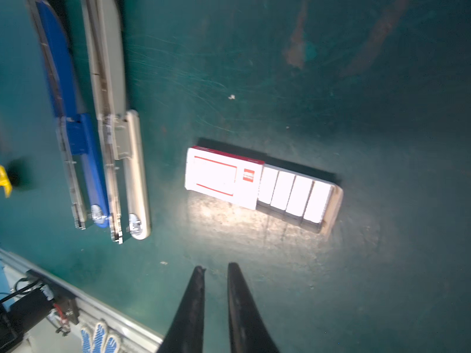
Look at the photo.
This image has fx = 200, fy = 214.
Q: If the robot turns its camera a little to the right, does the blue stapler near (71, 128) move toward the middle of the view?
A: no
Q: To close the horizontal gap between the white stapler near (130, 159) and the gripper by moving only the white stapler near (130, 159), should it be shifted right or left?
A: right
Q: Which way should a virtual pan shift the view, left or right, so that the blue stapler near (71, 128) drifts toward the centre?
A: left
